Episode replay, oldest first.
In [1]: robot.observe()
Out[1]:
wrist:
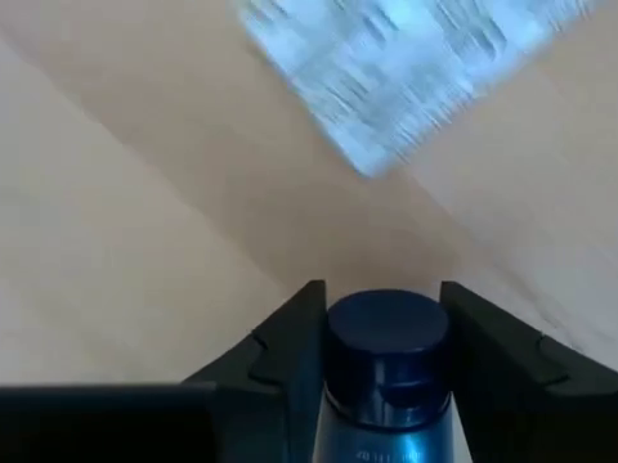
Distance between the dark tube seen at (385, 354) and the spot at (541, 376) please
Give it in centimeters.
Straight line: 2.8 centimeters.

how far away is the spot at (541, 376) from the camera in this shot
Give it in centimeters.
It's about 5.9 centimeters away.

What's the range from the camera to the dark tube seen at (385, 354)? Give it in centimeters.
Estimated at 7.9 centimeters.

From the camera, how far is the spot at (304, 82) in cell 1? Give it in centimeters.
It's roughly 11.3 centimeters from the lens.

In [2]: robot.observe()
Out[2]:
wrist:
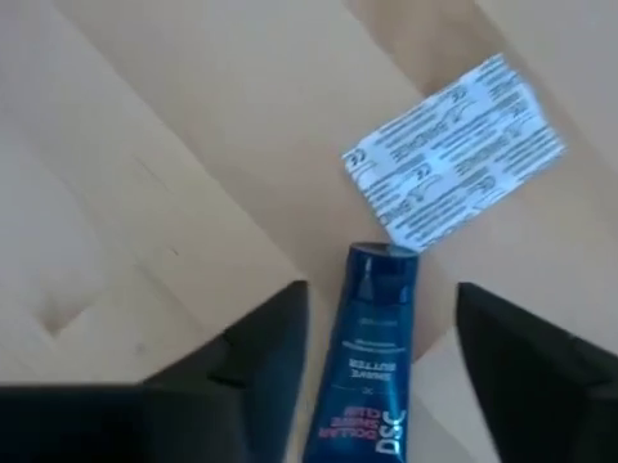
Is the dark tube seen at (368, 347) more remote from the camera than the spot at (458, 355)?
no

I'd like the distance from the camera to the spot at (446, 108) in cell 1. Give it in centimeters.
Around 11.2 centimeters.

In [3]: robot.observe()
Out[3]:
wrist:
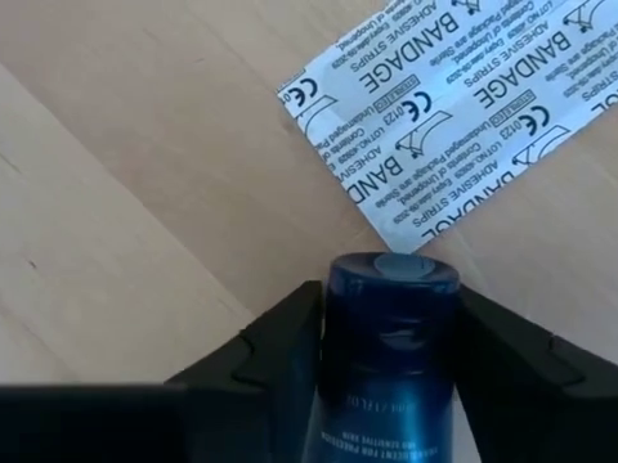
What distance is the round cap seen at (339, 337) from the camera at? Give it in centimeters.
Maybe 8.9 centimeters.

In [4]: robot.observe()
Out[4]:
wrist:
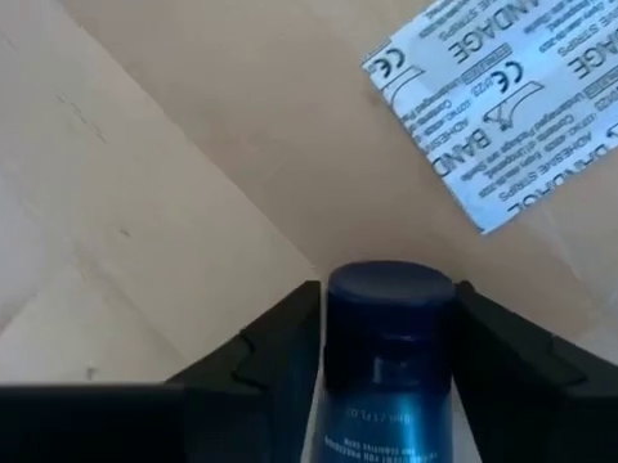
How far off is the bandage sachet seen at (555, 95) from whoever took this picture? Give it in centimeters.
The bandage sachet seen at (555, 95) sits about 9.8 centimeters away.

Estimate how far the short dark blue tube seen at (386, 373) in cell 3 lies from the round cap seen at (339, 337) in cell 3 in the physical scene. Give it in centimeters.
roughly 1.2 centimeters

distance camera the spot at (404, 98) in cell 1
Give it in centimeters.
Roughly 11.2 centimeters from the viewpoint.

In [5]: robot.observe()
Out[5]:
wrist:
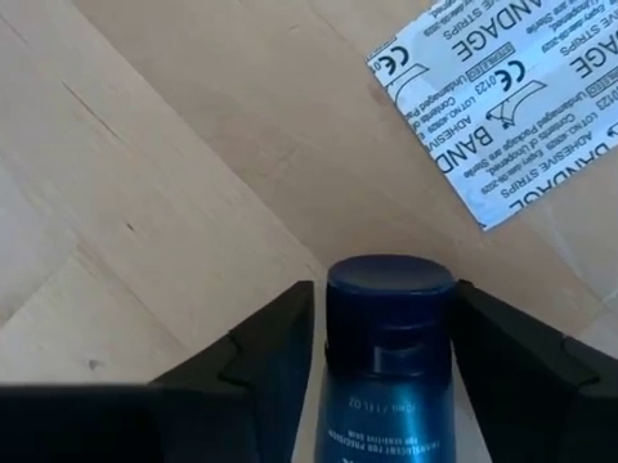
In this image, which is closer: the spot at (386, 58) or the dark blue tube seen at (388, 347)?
It looks like the dark blue tube seen at (388, 347) is nearer.

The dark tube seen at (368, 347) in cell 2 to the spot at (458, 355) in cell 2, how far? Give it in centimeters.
5.7 centimeters

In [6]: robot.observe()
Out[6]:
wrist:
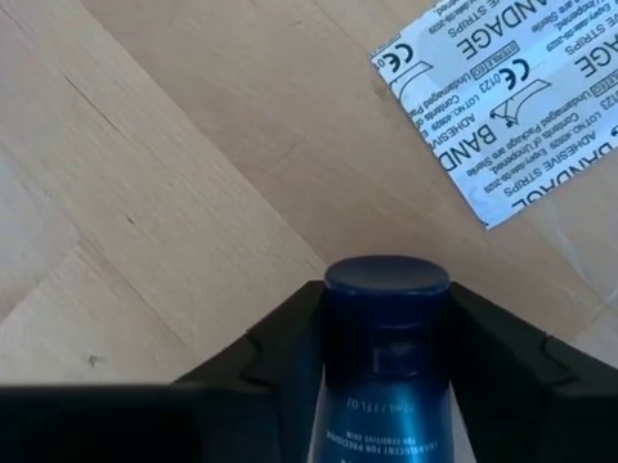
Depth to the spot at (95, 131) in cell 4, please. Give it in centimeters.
The depth is 12.5 centimeters.

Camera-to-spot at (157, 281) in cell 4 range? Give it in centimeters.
The depth is 12.4 centimeters.

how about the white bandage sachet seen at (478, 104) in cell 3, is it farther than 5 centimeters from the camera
yes

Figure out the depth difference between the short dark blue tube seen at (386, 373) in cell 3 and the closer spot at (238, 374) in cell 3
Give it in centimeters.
Just about 2.2 centimeters.

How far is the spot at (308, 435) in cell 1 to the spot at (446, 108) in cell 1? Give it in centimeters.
Close to 8.8 centimeters.

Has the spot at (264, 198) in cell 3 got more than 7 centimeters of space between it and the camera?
yes

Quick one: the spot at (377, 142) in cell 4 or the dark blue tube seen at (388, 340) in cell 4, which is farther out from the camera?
The more distant is the spot at (377, 142) in cell 4.

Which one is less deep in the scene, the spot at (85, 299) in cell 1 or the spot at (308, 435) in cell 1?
The nearer one is the spot at (308, 435) in cell 1.

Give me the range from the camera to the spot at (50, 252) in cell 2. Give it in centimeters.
18.5 centimeters, roughly.

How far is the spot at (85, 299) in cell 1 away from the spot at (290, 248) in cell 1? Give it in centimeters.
It's about 6.1 centimeters.

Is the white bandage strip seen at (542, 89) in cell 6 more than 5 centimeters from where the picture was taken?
yes

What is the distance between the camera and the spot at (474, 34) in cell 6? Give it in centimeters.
Somewhere near 10.3 centimeters.

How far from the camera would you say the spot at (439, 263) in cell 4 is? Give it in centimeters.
I'd say 10.8 centimeters.

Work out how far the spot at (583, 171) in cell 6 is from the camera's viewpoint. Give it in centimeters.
It's about 10.0 centimeters away.

